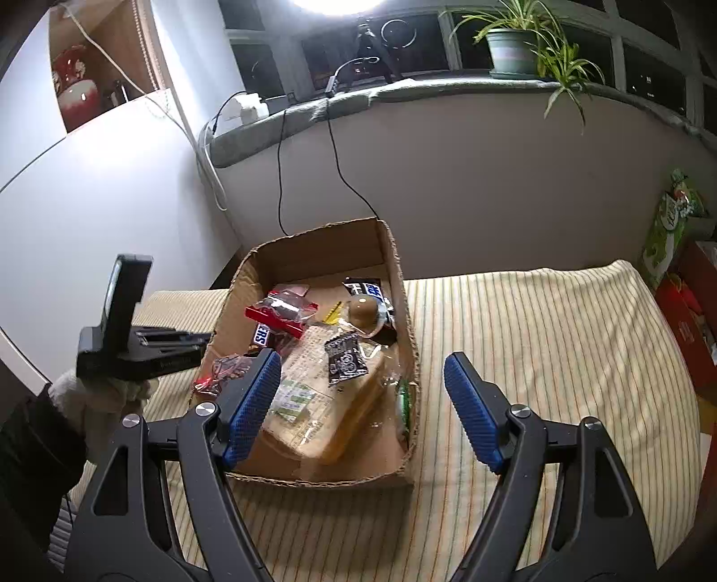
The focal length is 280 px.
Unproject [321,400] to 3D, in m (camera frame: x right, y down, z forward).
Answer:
(-0.028, 0.083, 0.182)

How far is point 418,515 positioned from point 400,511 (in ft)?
0.043

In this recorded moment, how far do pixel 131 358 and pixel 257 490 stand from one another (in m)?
0.147

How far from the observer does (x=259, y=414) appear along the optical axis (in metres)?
0.086

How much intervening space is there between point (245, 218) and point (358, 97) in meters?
0.424

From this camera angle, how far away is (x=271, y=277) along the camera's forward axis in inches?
13.67

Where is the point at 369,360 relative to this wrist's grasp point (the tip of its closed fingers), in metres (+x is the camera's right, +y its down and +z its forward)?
(0.005, 0.021, 0.071)

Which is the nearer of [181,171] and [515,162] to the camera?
[515,162]

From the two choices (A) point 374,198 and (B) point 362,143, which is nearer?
(B) point 362,143

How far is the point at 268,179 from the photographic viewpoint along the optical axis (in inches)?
23.00

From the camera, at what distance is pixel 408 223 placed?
602 millimetres

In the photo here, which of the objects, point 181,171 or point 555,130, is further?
point 181,171

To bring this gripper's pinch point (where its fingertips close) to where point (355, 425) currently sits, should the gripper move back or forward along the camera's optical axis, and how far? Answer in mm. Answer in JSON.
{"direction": "forward", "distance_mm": 50}

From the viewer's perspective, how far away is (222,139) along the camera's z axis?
0.535 m

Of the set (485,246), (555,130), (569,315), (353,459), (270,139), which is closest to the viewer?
(353,459)

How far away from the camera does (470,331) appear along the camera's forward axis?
0.786ft

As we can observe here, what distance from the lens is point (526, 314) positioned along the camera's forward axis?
0.232 metres

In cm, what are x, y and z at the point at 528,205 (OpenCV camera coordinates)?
(36.2, -16.7, 50.3)

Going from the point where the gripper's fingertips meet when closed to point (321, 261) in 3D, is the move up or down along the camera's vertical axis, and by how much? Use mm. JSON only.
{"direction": "up", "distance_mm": 63}

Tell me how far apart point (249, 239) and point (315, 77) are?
927 mm

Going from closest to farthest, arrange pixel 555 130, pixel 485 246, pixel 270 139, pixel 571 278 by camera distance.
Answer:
pixel 571 278, pixel 555 130, pixel 270 139, pixel 485 246

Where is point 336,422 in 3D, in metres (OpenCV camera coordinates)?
(-0.016, 0.095, 0.170)

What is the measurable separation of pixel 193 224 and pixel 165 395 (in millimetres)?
470

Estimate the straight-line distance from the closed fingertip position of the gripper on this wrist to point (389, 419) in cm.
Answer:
9.7

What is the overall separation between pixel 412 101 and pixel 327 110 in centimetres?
16.0

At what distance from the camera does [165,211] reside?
50.3 centimetres

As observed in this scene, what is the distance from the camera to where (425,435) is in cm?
18.3
